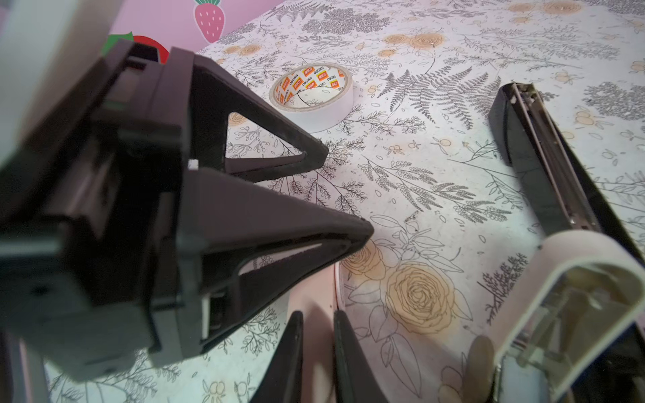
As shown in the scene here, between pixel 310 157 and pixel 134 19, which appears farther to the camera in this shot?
pixel 134 19

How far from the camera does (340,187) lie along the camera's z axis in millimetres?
190

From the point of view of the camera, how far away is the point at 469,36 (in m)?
0.29

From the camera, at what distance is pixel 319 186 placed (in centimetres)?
19.3

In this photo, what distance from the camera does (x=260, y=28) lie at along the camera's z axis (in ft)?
1.47

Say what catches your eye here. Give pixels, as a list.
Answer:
- orange-printed core (313, 99)

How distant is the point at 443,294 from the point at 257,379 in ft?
0.38

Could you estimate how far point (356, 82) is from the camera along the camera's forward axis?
10.85 inches

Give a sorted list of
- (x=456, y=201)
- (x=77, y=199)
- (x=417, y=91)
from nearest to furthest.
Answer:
1. (x=77, y=199)
2. (x=456, y=201)
3. (x=417, y=91)

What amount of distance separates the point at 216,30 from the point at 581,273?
2.102 ft

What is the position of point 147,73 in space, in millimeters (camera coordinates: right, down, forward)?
(-61, -41, 80)

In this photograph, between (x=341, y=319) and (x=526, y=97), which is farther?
(x=526, y=97)

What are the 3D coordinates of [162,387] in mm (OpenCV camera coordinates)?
(-90, 103, 129)

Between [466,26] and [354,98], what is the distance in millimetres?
205

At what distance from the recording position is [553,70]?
22.7 centimetres

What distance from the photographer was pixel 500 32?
0.28 m

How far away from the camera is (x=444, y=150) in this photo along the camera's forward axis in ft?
0.63

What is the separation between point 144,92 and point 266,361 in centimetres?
13.4
